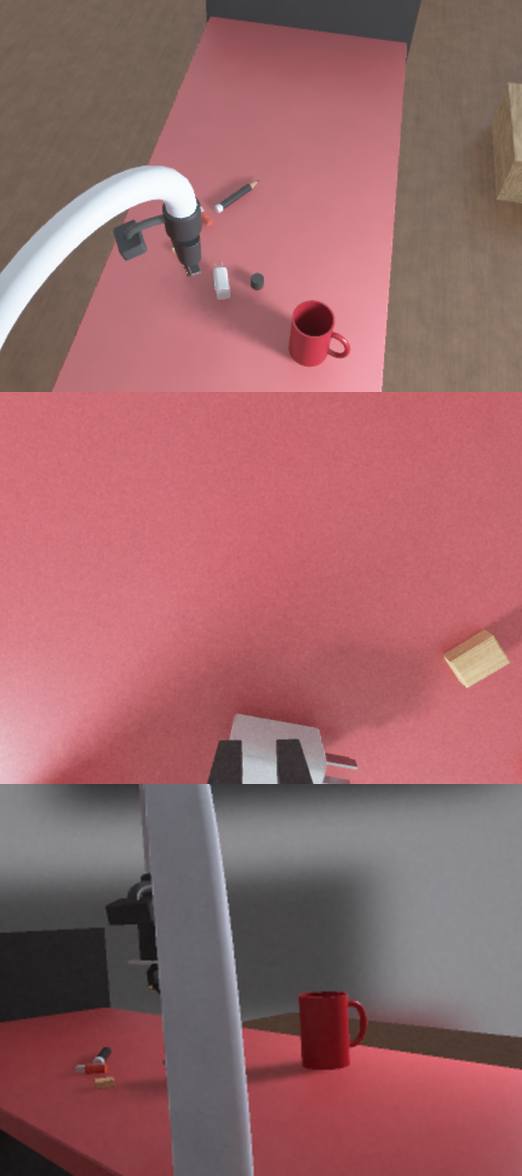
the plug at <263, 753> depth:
0.21 m
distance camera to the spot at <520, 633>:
0.24 m
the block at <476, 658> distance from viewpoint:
0.23 m
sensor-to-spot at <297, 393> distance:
0.20 m
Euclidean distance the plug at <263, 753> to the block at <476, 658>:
0.12 m
